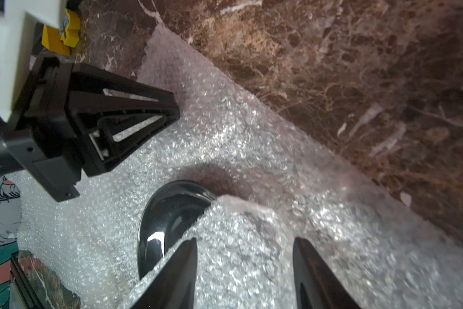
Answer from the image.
How far do I shift left or right to line up with the bubble wrap at (231,146)? I need to move sideways to line up with the bubble wrap at (231,146), and the move is 1.0cm left.
Is the black plate at (177,204) at a distance of less than 6cm from the tips of the gripper fingers? True or false? False
How far past the fingertips, in the pointing direction, is the bubble wrap at (231,146)? The remaining forward travel before the fingers are even with the bubble wrap at (231,146) is 8.6cm.
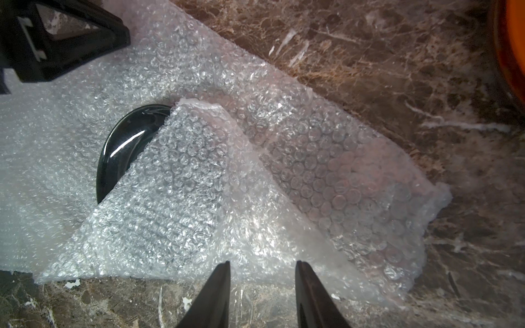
How far do I shift left or right to line up with the bubble wrap at (287,185)? I need to move sideways to line up with the bubble wrap at (287,185), and the move is 2.2cm right.
Is the black plate at (135,129) at a distance of less than 8cm from the tips of the gripper fingers? True or false? False
How far past the fingertips, in the pointing direction, is the bubble wrap at (287,185)? The remaining forward travel before the fingers are even with the bubble wrap at (287,185) is 7.3cm.
